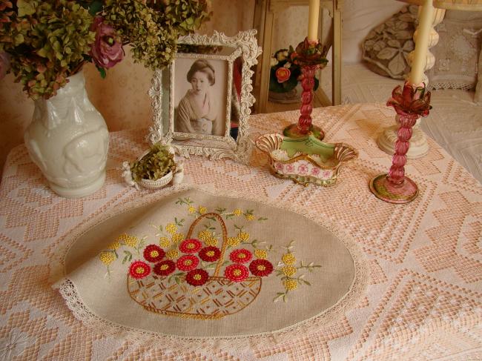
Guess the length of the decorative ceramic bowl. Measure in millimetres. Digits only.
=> 162
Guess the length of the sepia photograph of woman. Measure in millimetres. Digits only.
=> 121
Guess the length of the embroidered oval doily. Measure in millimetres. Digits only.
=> 409
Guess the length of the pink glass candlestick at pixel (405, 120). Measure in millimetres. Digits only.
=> 185
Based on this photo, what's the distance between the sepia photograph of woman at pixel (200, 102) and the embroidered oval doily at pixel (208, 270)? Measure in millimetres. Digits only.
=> 307
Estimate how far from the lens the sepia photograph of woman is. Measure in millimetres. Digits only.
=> 1118
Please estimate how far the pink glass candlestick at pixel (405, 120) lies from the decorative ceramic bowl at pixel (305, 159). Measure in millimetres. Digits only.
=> 164
